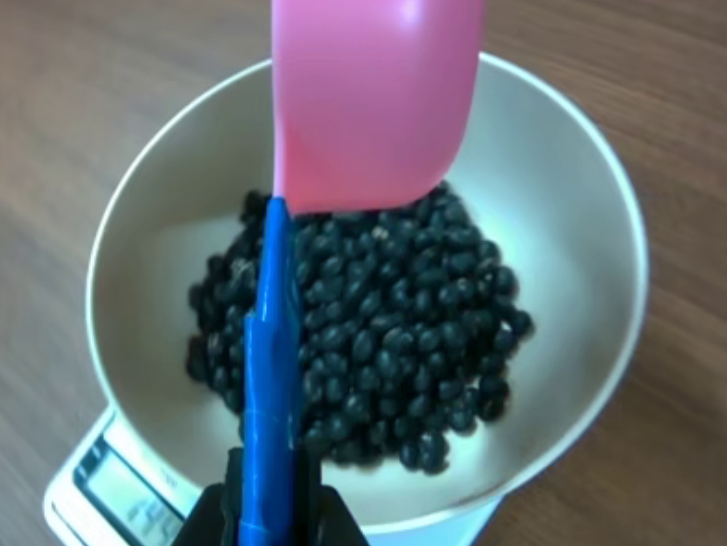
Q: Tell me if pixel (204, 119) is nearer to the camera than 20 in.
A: Yes.
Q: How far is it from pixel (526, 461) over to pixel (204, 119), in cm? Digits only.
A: 16.1
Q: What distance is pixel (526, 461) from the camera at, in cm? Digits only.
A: 15.7
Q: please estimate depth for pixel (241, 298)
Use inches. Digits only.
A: 8.9
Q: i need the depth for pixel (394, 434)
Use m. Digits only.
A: 0.213
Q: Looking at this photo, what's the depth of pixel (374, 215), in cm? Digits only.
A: 24.0
